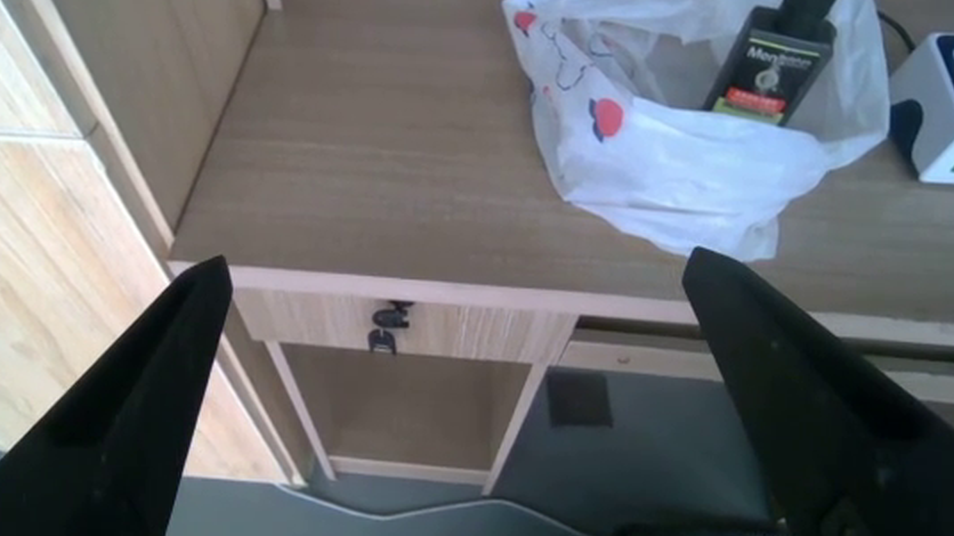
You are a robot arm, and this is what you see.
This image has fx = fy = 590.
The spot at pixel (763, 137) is 9.4 cm above the table.
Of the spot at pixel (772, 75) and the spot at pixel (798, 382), the spot at pixel (798, 382) is higher.
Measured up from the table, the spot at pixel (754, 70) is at 6.9 cm.
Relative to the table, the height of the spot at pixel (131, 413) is 25.9 cm.
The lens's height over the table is 34.1 cm.
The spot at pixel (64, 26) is 16.5 cm above the table.
